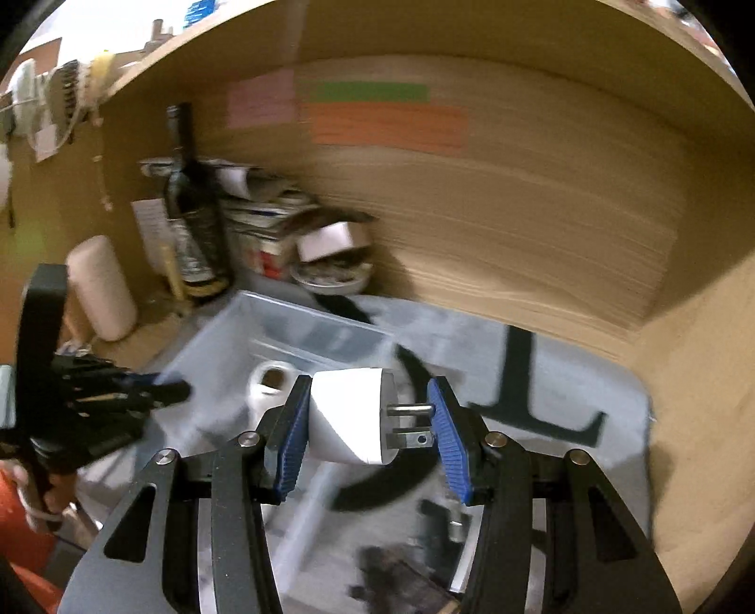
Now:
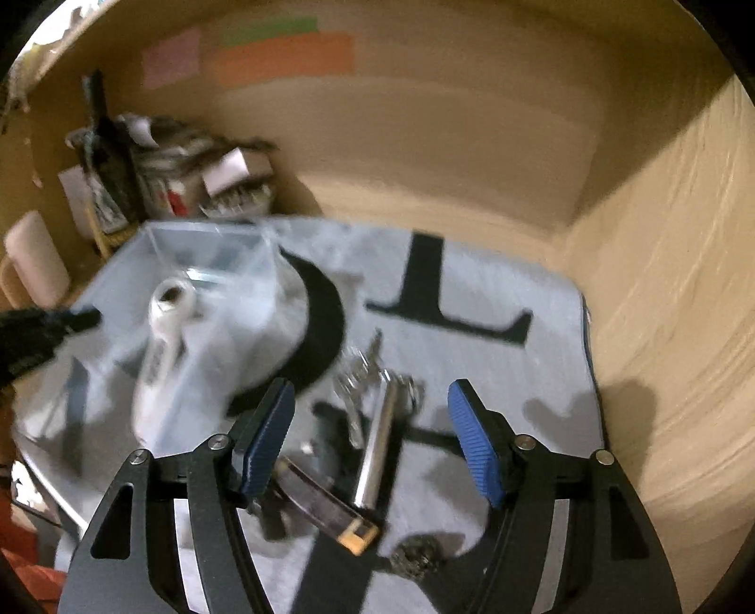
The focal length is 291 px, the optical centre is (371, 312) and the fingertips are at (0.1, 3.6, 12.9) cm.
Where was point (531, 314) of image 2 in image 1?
[604, 415]
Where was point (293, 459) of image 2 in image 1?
[398, 552]
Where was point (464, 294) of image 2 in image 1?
[550, 395]
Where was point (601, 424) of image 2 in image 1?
[649, 515]
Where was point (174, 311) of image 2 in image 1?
[278, 395]
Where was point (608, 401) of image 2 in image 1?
[657, 495]
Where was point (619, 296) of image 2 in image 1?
[682, 400]
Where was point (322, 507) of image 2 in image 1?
[426, 594]
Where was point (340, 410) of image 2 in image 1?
[443, 508]
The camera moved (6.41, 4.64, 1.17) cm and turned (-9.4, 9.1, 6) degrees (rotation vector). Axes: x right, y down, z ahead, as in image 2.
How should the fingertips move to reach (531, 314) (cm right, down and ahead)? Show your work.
Match in image 1: (604, 415)
Lens distortion: too large to triangulate
Depth by eye ≈ 29.4 cm
Right of the camera ≈ 18.1 cm
Down from the camera ≈ 0.2 cm
From the fingertips = (right, down, depth) - fingertips = (18.1, 0.2, 29.4) - (0.1, 3.6, 12.9) = (18.0, -3.4, 16.5) cm
Between the fingers? no
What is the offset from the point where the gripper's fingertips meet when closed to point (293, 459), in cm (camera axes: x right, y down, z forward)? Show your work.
Match in image 1: (398, 552)
Lens distortion: too large to triangulate
Depth by eye ≈ 18.3 cm
Right of the camera ≈ -5.5 cm
Down from the camera ≈ 10.4 cm
From the fingertips = (right, down, depth) - fingertips = (-5.5, 10.4, 18.3) - (0.1, 3.6, 12.9) = (-5.6, 6.8, 5.4) cm
Between the fingers? no
